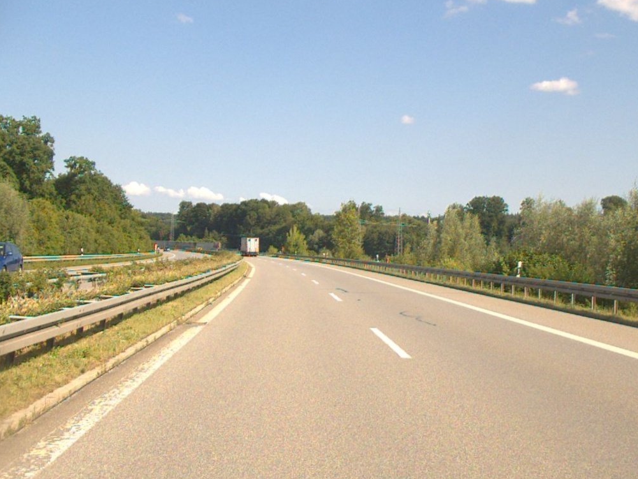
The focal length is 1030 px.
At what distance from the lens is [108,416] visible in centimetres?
960

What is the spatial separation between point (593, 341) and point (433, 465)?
11.5m

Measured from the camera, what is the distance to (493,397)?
1118cm

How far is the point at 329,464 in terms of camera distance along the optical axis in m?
7.49

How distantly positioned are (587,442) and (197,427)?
3337mm

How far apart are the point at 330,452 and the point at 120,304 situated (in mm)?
10216

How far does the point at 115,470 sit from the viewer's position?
731cm

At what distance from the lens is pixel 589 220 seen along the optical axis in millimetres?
51999

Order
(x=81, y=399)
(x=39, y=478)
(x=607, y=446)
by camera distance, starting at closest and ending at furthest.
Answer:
(x=39, y=478), (x=607, y=446), (x=81, y=399)

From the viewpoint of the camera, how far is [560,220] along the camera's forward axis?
53835 mm

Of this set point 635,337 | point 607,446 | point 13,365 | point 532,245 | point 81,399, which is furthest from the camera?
point 532,245

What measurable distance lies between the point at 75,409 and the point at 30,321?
4.89 ft

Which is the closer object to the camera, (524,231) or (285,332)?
(285,332)

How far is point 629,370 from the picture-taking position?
13759 mm

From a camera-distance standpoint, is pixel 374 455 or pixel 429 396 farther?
pixel 429 396

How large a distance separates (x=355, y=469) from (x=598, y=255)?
120 feet

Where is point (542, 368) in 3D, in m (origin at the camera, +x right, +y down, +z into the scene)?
(3.02, 1.66, 13.95)

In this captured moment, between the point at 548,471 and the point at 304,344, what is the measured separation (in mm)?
10264

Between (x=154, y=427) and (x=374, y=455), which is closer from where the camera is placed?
(x=374, y=455)

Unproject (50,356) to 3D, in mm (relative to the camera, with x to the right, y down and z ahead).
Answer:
(-3408, 1413, 13055)

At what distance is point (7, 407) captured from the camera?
29.9 feet

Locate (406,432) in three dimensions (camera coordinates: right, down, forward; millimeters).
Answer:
(754, 1587, 8847)

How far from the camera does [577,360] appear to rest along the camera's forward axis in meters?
15.0
